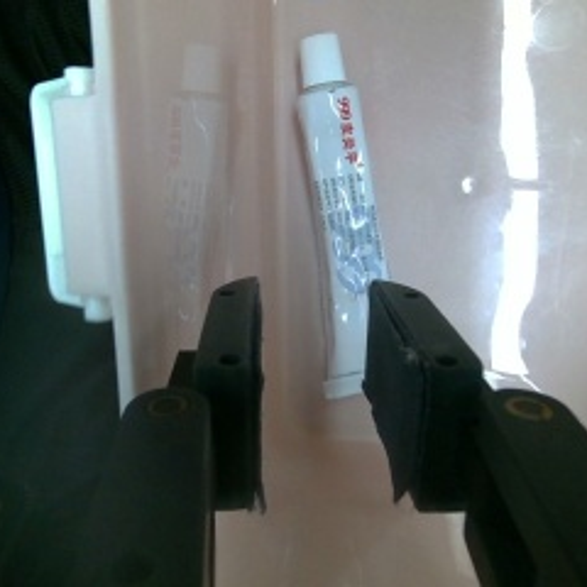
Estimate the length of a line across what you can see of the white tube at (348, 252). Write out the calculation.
Real span: about 13.0 cm
Endpoints: (328, 33), (361, 391)
Span in pixels = sqrt((361 - 328)^2 + (391 - 33)^2) = 360 px
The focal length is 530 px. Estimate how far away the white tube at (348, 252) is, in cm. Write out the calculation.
Distance from the camera = focal length * real span / span in pixels = 530 * 13.0 / 360 = 19.1 cm
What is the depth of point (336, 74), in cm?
18.1
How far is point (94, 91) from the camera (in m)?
0.082
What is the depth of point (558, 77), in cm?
18.2
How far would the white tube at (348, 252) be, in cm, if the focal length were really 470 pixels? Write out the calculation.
Distance from the camera = focal length * real span / span in pixels = 470 * 13.0 / 360 = 17.0 cm
